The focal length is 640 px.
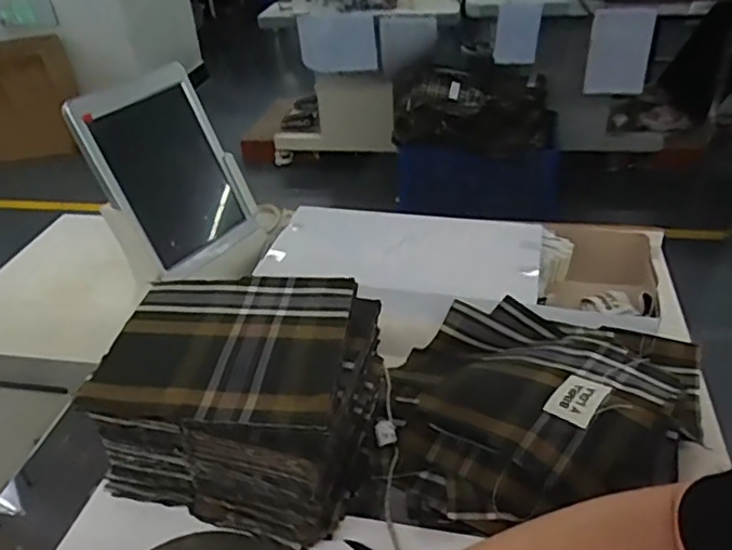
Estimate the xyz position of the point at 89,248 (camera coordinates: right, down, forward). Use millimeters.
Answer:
(-363, -35, 839)

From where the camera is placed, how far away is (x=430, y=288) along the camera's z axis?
80.8 cm

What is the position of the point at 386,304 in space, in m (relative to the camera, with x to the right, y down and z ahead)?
(0.021, 0.031, 0.658)

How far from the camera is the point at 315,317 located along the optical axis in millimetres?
475

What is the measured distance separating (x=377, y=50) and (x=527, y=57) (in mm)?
572

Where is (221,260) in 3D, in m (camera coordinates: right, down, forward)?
(-0.160, -0.016, 0.705)

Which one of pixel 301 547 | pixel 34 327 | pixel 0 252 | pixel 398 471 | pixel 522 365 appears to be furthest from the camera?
pixel 0 252

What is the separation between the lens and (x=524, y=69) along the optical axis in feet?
8.22

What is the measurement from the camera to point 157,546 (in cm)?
45.6

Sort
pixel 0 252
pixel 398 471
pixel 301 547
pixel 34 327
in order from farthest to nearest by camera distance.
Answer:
pixel 0 252 > pixel 34 327 > pixel 398 471 > pixel 301 547

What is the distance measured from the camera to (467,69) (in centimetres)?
254.3

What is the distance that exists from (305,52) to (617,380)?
2.25m

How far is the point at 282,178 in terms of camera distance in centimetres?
290.1

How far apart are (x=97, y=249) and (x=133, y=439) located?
0.46m

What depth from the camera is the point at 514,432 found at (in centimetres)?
48.6

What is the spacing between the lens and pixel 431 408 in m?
0.53

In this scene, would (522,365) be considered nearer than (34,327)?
Yes

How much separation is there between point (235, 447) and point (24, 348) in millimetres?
434

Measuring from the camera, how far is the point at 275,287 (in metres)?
0.50

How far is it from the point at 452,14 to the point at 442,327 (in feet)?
5.84

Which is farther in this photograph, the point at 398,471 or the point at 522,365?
the point at 522,365

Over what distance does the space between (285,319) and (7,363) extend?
359mm

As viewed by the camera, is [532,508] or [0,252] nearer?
[532,508]
